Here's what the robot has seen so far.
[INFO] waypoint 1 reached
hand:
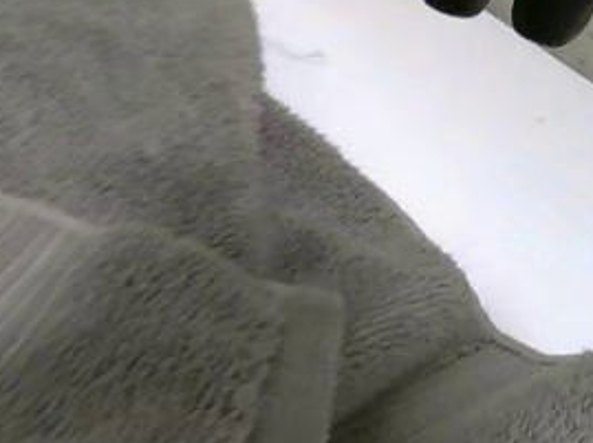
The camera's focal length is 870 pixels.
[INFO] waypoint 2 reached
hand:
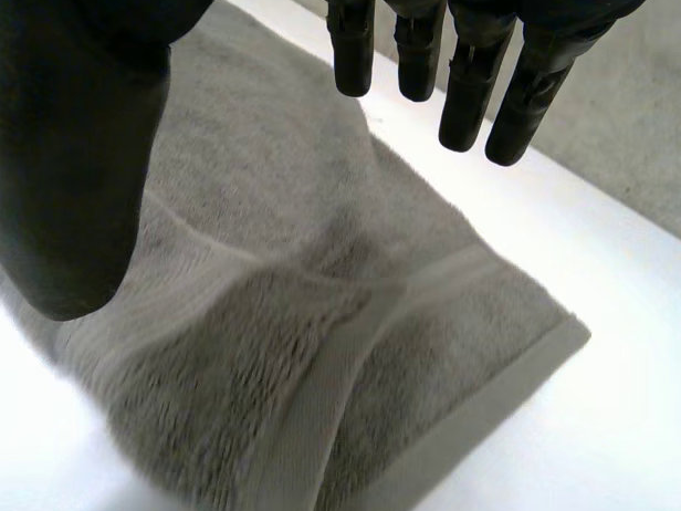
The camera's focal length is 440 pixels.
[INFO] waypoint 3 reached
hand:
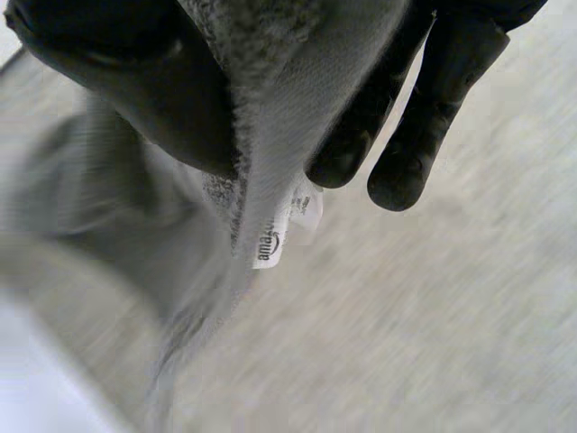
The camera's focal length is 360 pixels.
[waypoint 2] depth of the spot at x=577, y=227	50 cm
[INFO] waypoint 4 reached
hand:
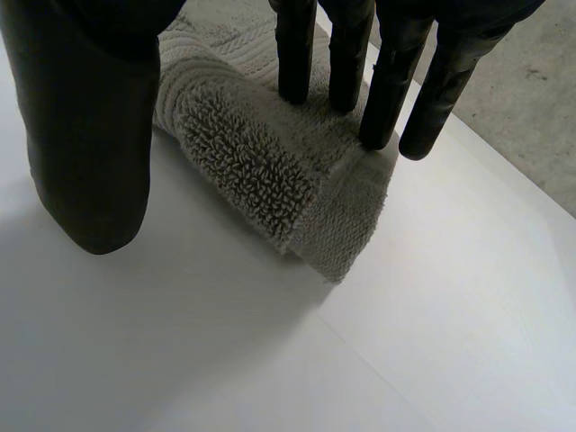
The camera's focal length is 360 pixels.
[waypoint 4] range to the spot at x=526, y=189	50 cm
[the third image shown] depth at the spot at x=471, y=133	56 cm
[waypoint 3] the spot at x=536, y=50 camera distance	58 cm
